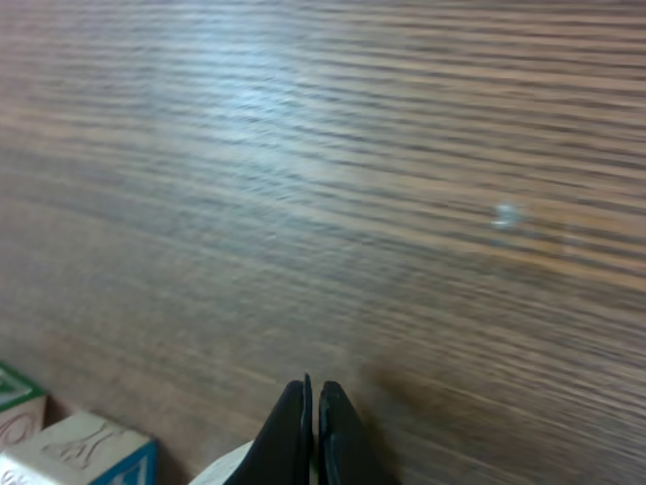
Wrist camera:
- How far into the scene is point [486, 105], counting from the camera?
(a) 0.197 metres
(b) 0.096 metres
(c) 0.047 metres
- b
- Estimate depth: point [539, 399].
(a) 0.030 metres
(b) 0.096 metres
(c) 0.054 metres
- b
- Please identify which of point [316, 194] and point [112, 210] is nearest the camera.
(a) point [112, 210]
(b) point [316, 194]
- b
